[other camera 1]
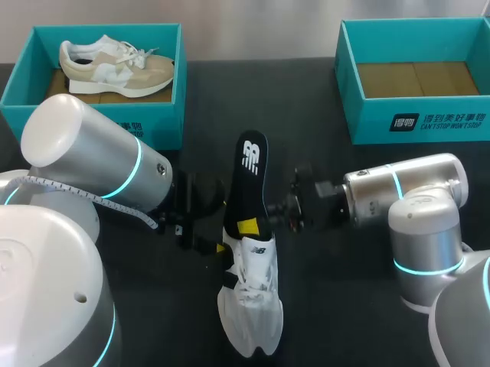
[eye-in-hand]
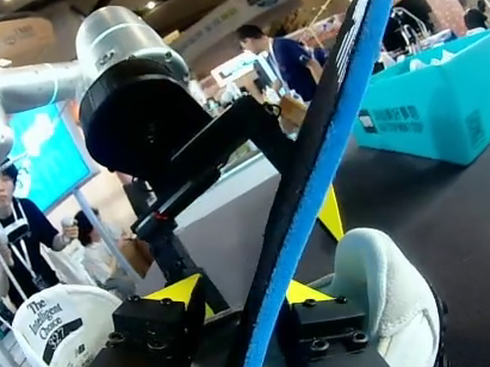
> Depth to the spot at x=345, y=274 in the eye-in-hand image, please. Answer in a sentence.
The z-distance from the camera to the spot at x=345, y=274 in the eye-in-hand image is 0.108 metres.
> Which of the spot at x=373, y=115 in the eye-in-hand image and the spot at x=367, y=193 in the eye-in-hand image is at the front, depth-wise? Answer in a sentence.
From the camera's viewpoint, the closer of the spot at x=373, y=115 in the eye-in-hand image and the spot at x=367, y=193 in the eye-in-hand image is the spot at x=367, y=193 in the eye-in-hand image.
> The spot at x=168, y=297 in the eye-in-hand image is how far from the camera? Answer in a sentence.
The spot at x=168, y=297 in the eye-in-hand image sits 0.090 metres from the camera.
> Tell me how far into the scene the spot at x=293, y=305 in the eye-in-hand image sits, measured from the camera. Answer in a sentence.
Looking through the camera, the spot at x=293, y=305 in the eye-in-hand image is about 0.083 metres away.
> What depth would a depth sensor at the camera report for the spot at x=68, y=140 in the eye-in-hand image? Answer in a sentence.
From the lens, the spot at x=68, y=140 in the eye-in-hand image is about 1.154 metres away.
